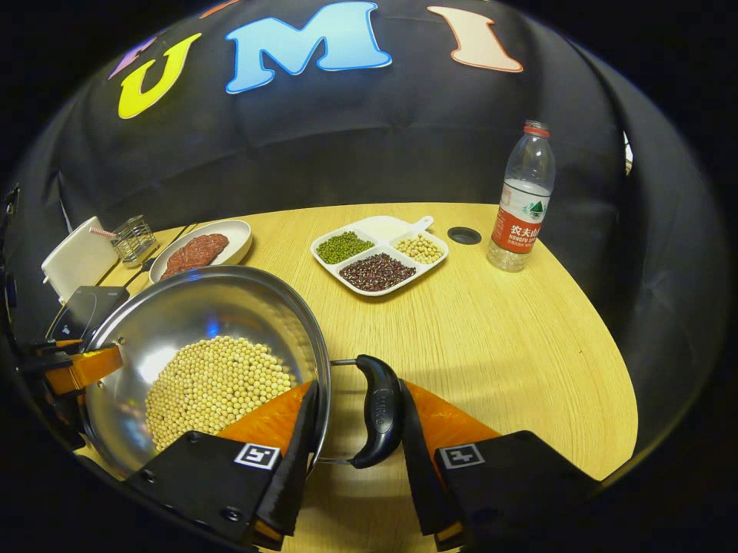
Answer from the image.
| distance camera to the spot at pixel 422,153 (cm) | 45.0 |
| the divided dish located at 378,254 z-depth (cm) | 33.7 |
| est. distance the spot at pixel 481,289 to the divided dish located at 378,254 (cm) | 14.7 |
